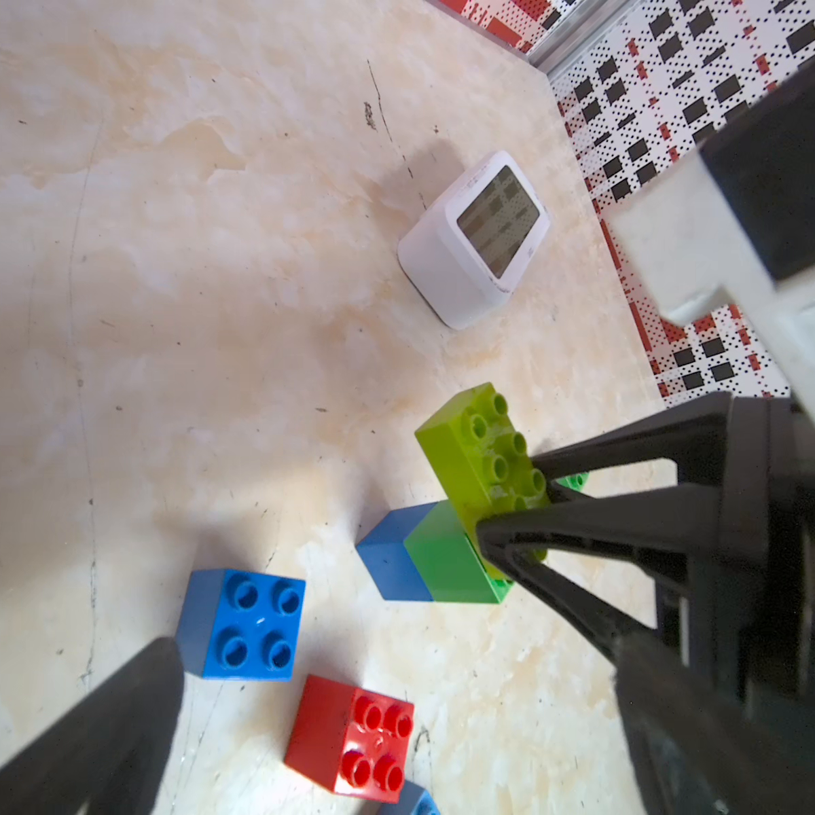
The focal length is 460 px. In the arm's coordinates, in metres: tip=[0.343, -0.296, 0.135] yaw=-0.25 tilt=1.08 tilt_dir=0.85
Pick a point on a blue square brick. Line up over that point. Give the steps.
Blue square brick: at (243, 625)
Going straight down, the gripper lands at: (244, 650)
Error right in the picture: about 0.000 m
Error up in the picture: about 0.007 m
Picture right, in the arm's axes = (cos(yaw), sin(yaw)) = (cos(-0.25), sin(-0.25)) = (0.969, -0.247)
Picture up, in the arm's axes = (-sin(yaw), cos(yaw)) = (0.247, 0.969)
Move = error right * picture right + error up * picture up = 0.000 * (0.969, -0.247) + 0.007 * (0.247, 0.969) = (0.002, 0.007) m
New position = tip + move = (0.343, -0.296) + (0.002, 0.007) = (0.345, -0.289) m
Distance to move = sqrt(0.002^2 + 0.007^2) = 0.007 m
Lined up already (within 0.02 m)? 0.007 < 0.02, so yes
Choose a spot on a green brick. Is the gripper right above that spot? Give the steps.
Green brick: at (448, 568)
Going straight down, the gripper lands at: (244, 650)
Error right in the picture: about 0.079 m
Error up in the picture: about 0.029 m
Picture right, in the arm's axes = (cos(yaw), sin(yaw)) = (cos(-0.25), sin(-0.25)) = (0.969, -0.247)
Picture up, in the arm's axes = (-sin(yaw), cos(yaw)) = (0.247, 0.969)
Move = error right * picture right + error up * picture up = 0.079 * (0.969, -0.247) + 0.029 * (0.247, 0.969) = (0.084, 0.009) m
New position = tip + move = (0.343, -0.296) + (0.084, 0.009) = (0.427, -0.287) m
Distance to move = sqrt(0.084^2 + 0.009^2) = 0.084 m
Lined up (within 0.02 m)? 0.084 >= 0.02, so no
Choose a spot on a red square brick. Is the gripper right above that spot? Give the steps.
Red square brick: at (350, 734)
Going straight down, the gripper lands at: (244, 650)
Error right in the picture: about 0.047 m
Error up in the picture: about -0.027 m
Picture right, in the arm's axes = (cos(yaw), sin(yaw)) = (cos(-0.25), sin(-0.25)) = (0.969, -0.247)
Picture up, in the arm's axes = (-sin(yaw), cos(yaw)) = (0.247, 0.969)
Move = error right * picture right + error up * picture up = 0.047 * (0.969, -0.247) + (-0.027) * (0.247, 0.969) = (0.039, -0.038) m
New position = tip + move = (0.343, -0.296) + (0.039, -0.038) = (0.382, -0.334) m
Distance to move = sqrt(0.039^2 + (-0.038)^2) = 0.054 m
Lined up (within 0.02 m)? 0.054 >= 0.02, so no
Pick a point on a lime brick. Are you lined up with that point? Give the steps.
Lime brick: at (477, 452)
Going straight down, the gripper lands at: (244, 650)
Error right in the picture: about 0.053 m
Error up in the picture: about 0.060 m
Picture right, in the arm's axes = (cos(yaw), sin(yaw)) = (cos(-0.25), sin(-0.25)) = (0.969, -0.247)
Picture up, in the arm's axes = (-sin(yaw), cos(yaw)) = (0.247, 0.969)
Move = error right * picture right + error up * picture up = 0.053 * (0.969, -0.247) + 0.060 * (0.247, 0.969) = (0.066, 0.045) m
New position = tip + move = (0.343, -0.296) + (0.066, 0.045) = (0.409, -0.251) m
Distance to move = sqrt(0.066^2 + 0.045^2) = 0.080 m
Lined up (within 0.02 m)? 0.080 >= 0.02, so no
